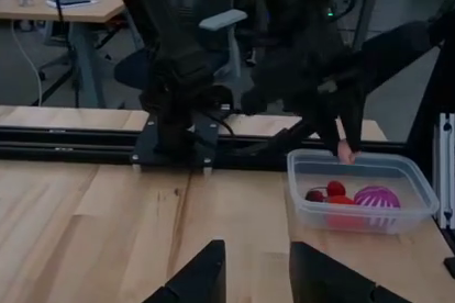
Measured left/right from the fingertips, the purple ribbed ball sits 17.5 cm to the right.
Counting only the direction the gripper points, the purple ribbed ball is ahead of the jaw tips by 31.2 cm.
